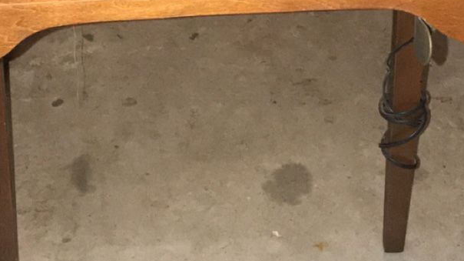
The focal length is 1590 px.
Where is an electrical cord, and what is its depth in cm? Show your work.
Position in the image: (400, 115)
Opposite edges: (399, 45), (403, 168)
Span in the image = √((403 - 399)² + (168 - 45)²) = 123 px
True span ≈ 14.5 cm
Distance from the camera = focal length · true span / span in the image = 1590 · 14.5 / 123 = 187.4 cm
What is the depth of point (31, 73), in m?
2.43
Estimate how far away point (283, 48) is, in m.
2.49
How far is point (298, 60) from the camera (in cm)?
245.5
